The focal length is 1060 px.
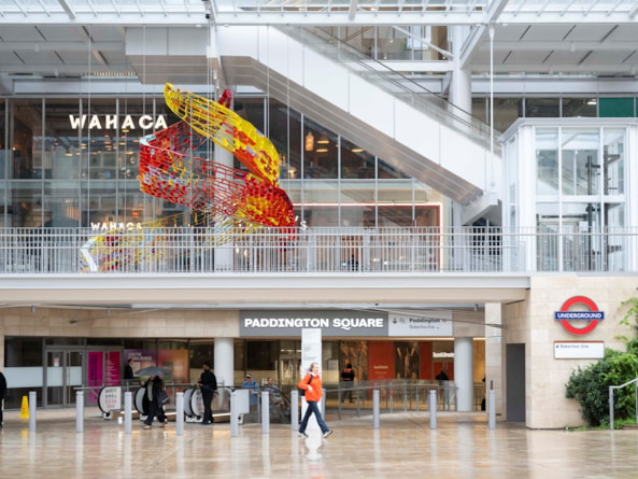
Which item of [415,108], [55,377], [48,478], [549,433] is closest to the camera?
[48,478]

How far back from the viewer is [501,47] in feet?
100

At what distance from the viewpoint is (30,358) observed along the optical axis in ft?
106

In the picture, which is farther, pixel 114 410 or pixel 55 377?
pixel 55 377

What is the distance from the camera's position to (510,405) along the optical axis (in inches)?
1041

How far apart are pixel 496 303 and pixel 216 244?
7266 millimetres

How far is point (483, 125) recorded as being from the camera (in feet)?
90.1

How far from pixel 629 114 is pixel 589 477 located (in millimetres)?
24926

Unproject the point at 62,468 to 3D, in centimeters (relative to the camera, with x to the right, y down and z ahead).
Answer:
(-386, 345, 1592)

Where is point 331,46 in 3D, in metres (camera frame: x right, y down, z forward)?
(0.34, -5.11, 28.05)

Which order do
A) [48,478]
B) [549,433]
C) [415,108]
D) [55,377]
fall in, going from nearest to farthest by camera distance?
[48,478] → [549,433] → [415,108] → [55,377]

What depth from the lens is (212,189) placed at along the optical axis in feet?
76.7

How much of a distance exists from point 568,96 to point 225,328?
14.5m

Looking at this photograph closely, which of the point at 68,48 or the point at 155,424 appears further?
the point at 68,48

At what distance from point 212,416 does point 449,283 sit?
22.4ft

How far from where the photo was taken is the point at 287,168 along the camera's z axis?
3634 cm

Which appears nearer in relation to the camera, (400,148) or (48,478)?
(48,478)

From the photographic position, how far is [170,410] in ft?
93.5

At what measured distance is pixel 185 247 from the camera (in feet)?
80.9

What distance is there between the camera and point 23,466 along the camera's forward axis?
16.2m

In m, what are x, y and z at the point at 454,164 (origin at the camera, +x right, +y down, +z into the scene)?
(3.49, -1.94, 27.22)

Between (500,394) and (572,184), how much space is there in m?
7.46

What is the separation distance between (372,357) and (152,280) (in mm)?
17948
